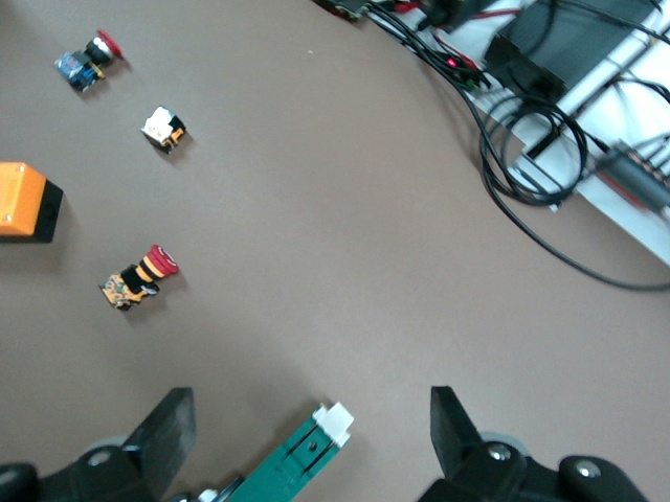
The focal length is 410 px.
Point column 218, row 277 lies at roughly 46.4 cm from the camera.
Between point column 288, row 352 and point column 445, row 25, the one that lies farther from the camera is point column 445, row 25.
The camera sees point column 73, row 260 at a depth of 46.8 cm.
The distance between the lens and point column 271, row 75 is 54.7 cm.
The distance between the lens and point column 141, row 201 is 49.1 cm.
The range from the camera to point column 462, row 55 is 54.5 cm.
